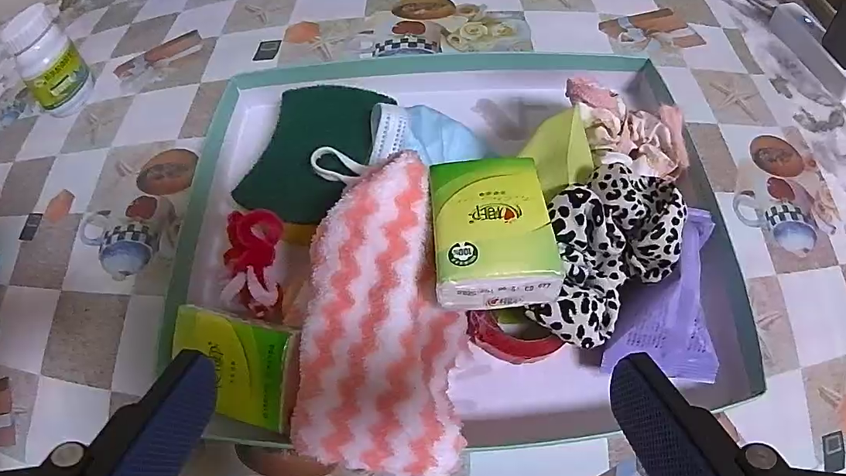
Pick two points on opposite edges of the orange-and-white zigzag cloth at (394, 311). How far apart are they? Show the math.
Real size ≈ 6.4 cm
Endpoints: (310, 302), (465, 320)
Size in pixels = √((465 − 310)² + (320 − 302)²) = 156 px
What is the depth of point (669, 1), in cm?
37.4
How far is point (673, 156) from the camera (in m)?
0.250
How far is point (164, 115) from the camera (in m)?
0.337
